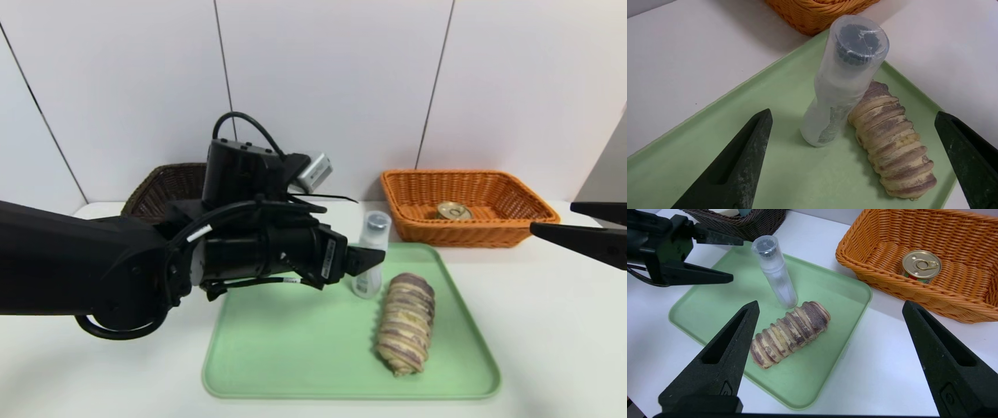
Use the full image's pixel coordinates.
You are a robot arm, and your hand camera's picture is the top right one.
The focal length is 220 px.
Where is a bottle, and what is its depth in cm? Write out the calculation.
Position in the image: (839, 89)
Opposite edges: (816, 74), (866, 90)
Size in pixels = sqrt((866 - 816)^2 + (90 - 74)^2) = 52 px
Physical size: about 3.8 cm
Distance from the camera = focal length * physical size / size in pixels = 220 * 3.8 / 52 = 16.1 cm
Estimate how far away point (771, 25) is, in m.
0.319
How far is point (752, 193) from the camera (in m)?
0.093
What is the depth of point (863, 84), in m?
0.152
